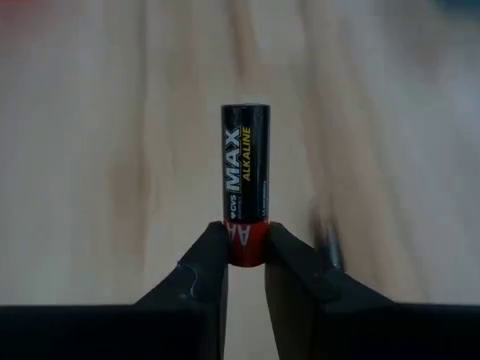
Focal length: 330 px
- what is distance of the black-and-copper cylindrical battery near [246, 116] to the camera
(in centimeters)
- 8.9 centimeters
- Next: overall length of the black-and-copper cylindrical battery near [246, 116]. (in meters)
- 0.046 meters
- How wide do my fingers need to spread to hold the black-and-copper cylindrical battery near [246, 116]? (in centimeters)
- 1.3 centimeters
